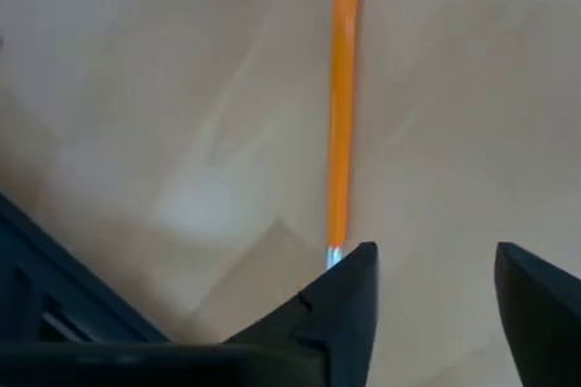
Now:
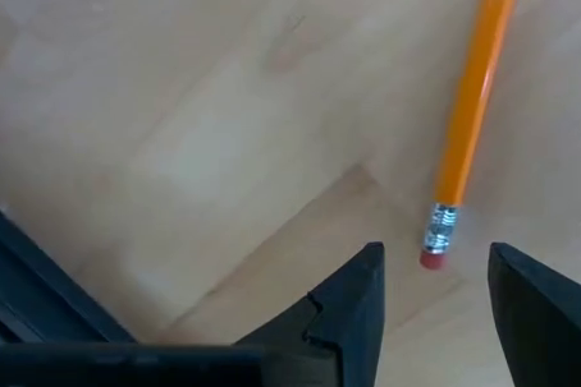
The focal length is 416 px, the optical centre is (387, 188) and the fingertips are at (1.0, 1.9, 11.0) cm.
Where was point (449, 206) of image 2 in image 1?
[337, 248]
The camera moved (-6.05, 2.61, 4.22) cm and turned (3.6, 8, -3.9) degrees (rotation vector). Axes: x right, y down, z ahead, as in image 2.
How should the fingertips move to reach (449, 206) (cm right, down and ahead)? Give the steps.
In image 1: (337, 248)
Lens distortion: small
Without the rotation = (337, 248) rotated by (-3.6, -8, 3.9) degrees = (271, 271)
Parallax in x = 271 - 449 = -178 px
Pixels from centre = 271 - 387 = -116 px
Depth = (focal length × move right - pixels from centre × move ahead) / parallax = (416 × (-6.05) - (-116) × 4.22) / (-178) = (-2516.8 - (-489.52)) / (-178) = -2027.28 / (-178) = 11.4 cm
Right of the camera = (x - centre x) × depth / focal length = (449 - 387) × 11.4 / 416 = 1.7 cm
Down from the camera = (y - centre y) × depth / focal length = (206 - 188) × 11.4 / 416 = 0.5 cm
From the fingertips = (right, down, depth) - fingertips = (1.7, 0.5, 11.4) - (1.0, 1.9, 11.0) = (0.7, -1.4, 0.4) cm
Would the fingertips close on that exact spot? maybe
